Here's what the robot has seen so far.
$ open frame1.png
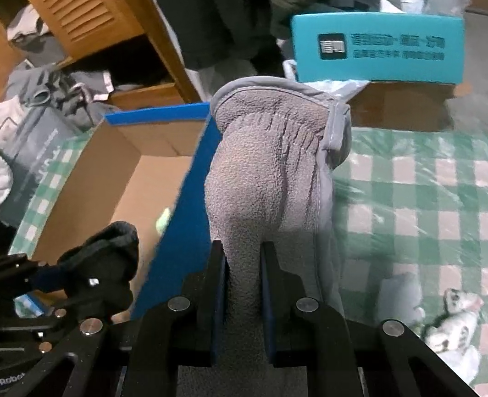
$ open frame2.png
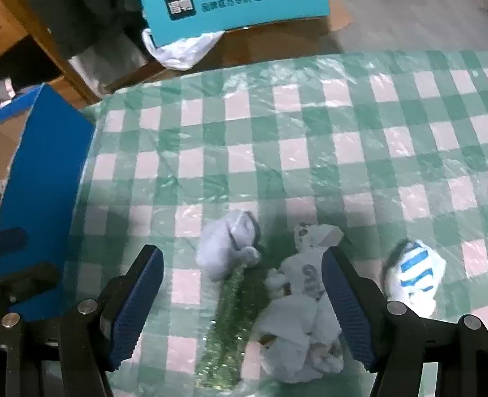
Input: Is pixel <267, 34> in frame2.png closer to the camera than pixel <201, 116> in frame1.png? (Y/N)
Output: N
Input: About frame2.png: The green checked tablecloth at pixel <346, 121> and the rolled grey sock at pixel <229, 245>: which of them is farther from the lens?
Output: the green checked tablecloth
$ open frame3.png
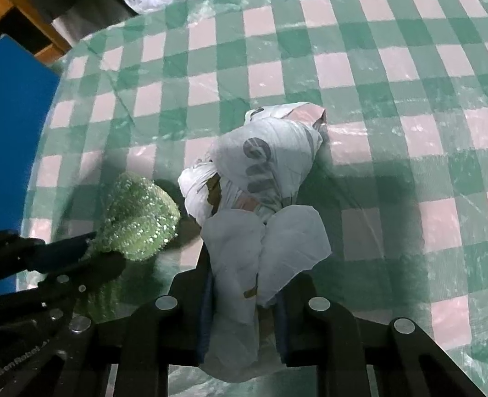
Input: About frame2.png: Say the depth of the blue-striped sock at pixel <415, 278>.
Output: 184 millimeters
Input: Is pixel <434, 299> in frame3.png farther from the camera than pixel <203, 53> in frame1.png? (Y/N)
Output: N
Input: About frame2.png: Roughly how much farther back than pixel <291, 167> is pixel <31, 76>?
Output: 561 millimeters
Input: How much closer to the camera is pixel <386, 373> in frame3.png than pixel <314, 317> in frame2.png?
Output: 139 millimeters
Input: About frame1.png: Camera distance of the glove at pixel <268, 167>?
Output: 124 millimeters
